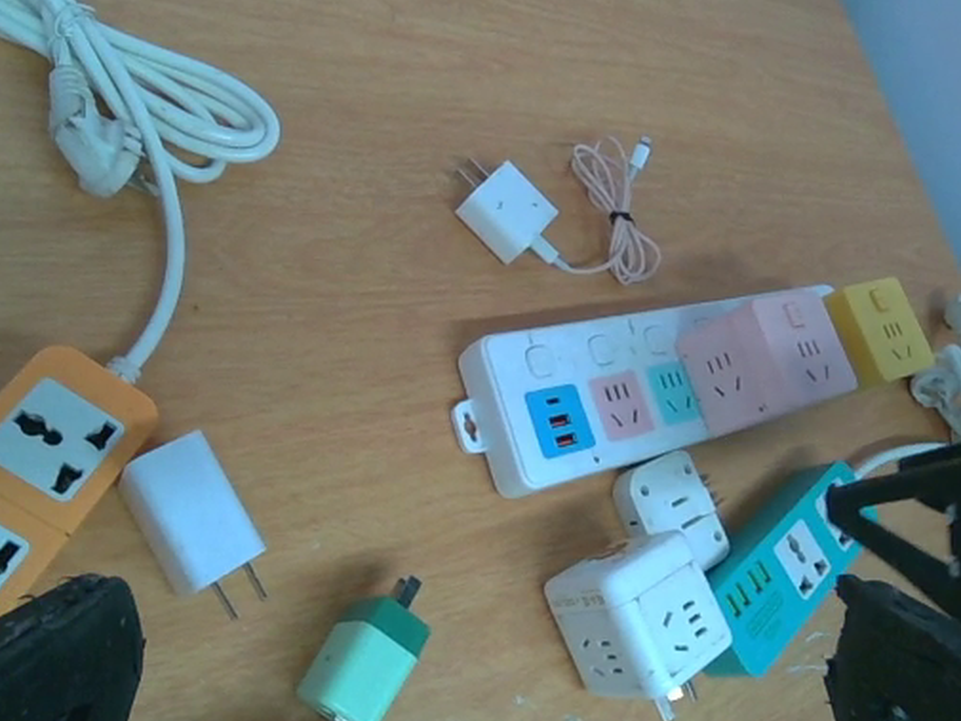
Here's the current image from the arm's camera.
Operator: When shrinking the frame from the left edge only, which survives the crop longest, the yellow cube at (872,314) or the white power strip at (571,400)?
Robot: The yellow cube.
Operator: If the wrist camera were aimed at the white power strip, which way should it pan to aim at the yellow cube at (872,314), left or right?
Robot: Right.
